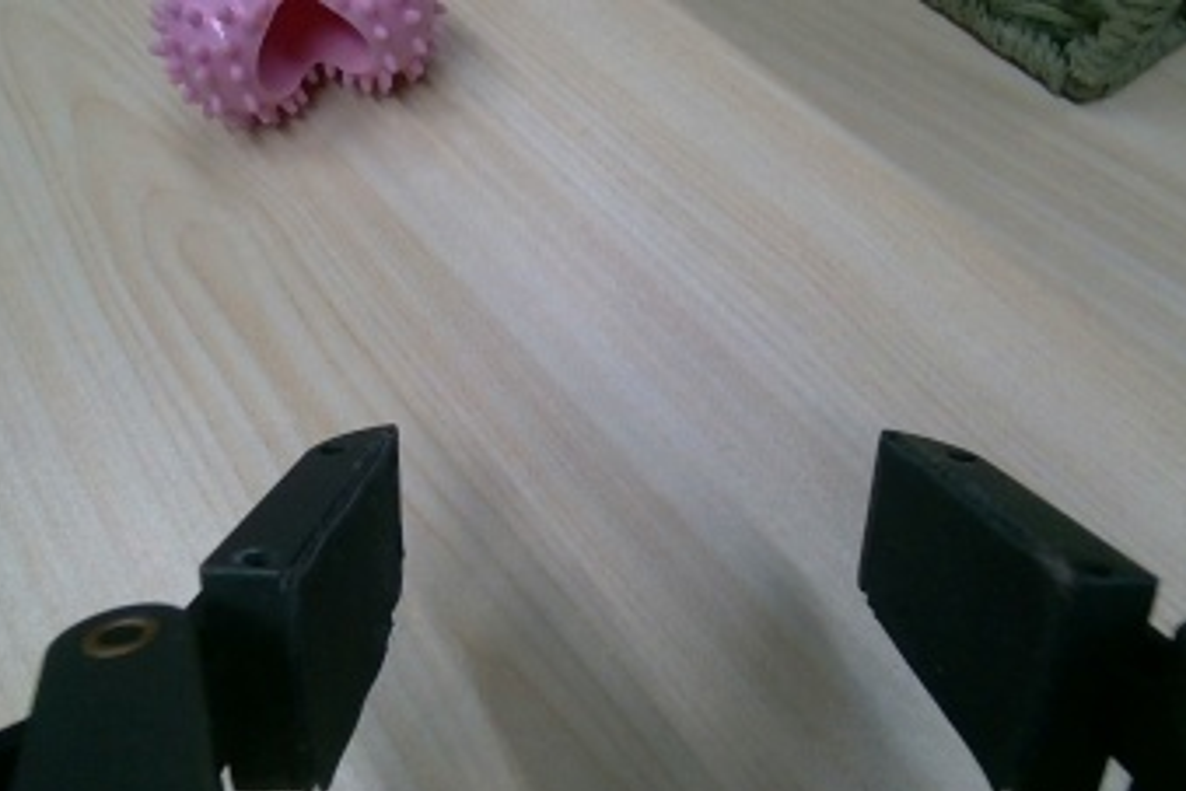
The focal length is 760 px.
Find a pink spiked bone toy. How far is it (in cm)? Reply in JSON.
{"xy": [243, 47], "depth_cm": 14.5}
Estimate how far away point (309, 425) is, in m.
0.139
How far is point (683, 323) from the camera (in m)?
0.141
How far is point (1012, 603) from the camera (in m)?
0.069
